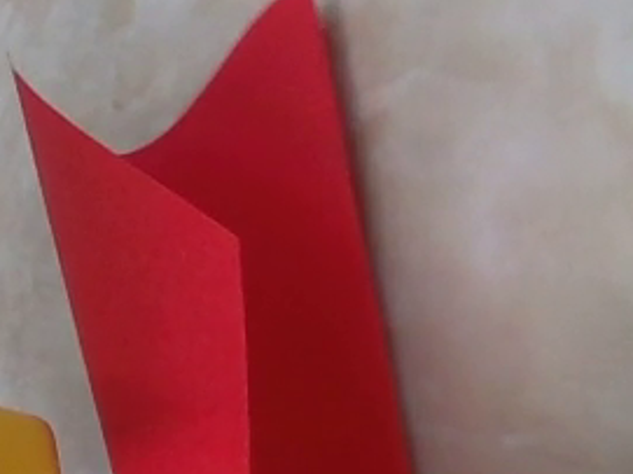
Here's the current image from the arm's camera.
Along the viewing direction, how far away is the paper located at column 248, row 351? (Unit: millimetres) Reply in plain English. That's 145 millimetres.
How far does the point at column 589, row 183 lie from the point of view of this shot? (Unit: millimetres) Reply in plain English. Looks like 113 millimetres.
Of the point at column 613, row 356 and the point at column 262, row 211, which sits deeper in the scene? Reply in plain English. The point at column 262, row 211 is farther.
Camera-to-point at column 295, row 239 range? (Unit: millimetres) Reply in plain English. Estimated at 148 millimetres.
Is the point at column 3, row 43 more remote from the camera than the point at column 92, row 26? Yes.
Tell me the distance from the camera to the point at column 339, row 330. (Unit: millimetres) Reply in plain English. That's 135 millimetres.
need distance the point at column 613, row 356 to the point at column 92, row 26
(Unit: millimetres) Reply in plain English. Somewhere around 190 millimetres.
